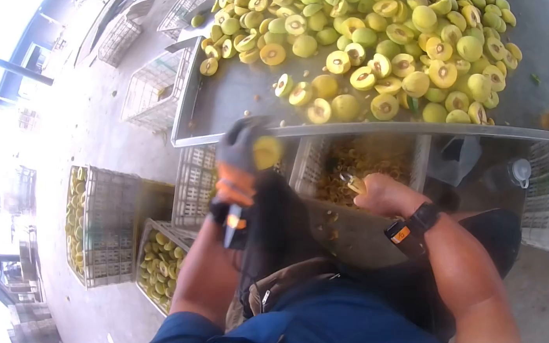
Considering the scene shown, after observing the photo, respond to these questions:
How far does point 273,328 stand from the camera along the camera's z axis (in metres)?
0.224

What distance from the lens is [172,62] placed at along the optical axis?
120.5 cm

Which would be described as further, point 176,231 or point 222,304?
point 176,231

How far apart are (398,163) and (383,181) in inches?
17.46

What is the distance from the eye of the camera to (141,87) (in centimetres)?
133.7

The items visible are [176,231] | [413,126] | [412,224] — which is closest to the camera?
[412,224]

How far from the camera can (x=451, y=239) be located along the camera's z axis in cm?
28.7

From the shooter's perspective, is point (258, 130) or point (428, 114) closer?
point (258, 130)

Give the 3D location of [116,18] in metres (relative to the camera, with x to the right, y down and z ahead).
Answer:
(-3.418, -3.194, 3.451)

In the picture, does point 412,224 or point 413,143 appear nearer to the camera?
point 412,224

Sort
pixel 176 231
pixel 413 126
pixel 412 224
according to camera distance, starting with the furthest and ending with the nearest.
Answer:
pixel 176 231
pixel 413 126
pixel 412 224

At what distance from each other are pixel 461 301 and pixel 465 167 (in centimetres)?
64.7

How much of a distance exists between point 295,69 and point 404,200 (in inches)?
17.97

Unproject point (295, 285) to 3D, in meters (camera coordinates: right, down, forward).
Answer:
(0.037, 0.229, 0.450)

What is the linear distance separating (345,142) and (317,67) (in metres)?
0.391

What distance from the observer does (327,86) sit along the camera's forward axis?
522 mm

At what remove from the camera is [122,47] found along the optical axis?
1.980 meters

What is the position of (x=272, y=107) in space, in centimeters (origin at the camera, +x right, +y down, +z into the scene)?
(-0.8, -16.7, 61.7)

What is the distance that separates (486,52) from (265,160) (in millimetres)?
592

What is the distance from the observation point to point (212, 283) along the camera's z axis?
0.355 metres

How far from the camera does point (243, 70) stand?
0.688 m

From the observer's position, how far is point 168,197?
3.689 ft

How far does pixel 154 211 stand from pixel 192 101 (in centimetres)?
62.1
